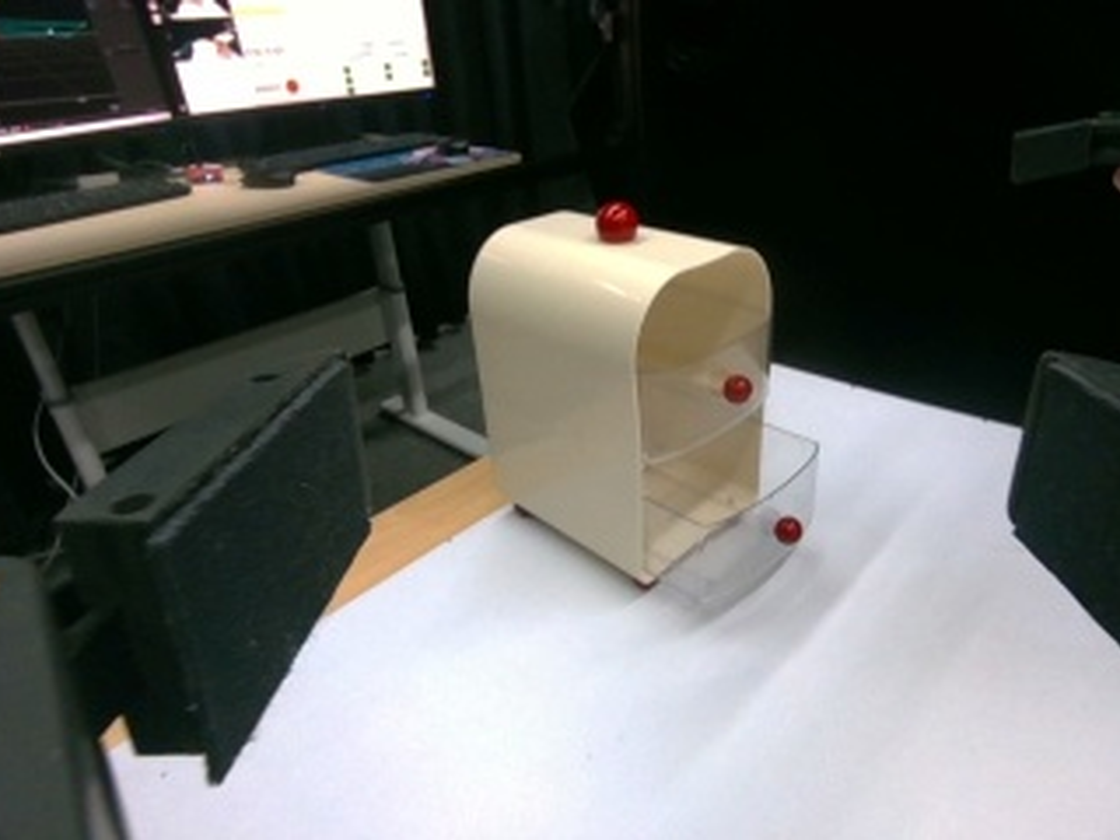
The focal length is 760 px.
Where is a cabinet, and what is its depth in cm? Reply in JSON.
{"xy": [624, 383], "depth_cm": 42.7}
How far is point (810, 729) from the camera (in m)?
0.400
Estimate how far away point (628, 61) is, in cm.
146.1
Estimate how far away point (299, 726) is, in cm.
41.5
